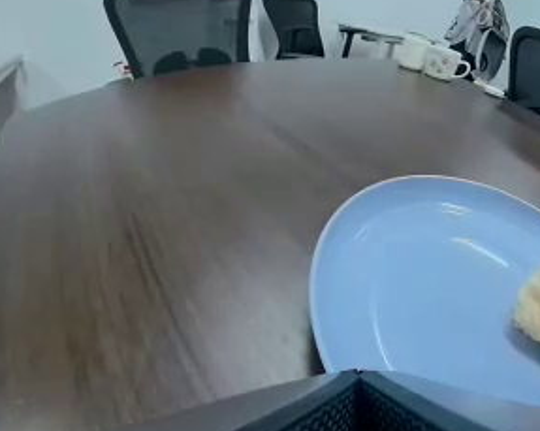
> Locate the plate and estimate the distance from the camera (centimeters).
(428, 270), 18.1 cm
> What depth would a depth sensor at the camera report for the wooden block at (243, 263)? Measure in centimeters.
not in view
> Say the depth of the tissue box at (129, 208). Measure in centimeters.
no tissue box visible
